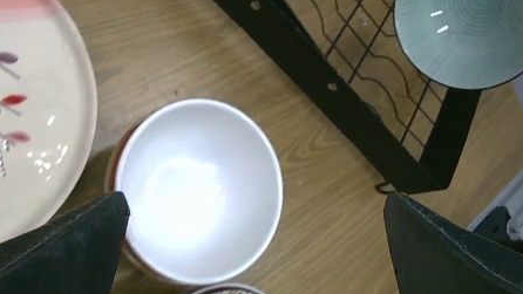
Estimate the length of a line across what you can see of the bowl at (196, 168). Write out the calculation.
Actual size ≈ 11.6 cm
Edge pixels: (178, 102), (219, 282)
Size in the image = √((219 − 178)² + (282 − 102)²) = 185 px
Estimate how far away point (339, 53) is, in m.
0.478
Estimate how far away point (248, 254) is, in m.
0.305
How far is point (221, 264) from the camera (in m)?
0.297
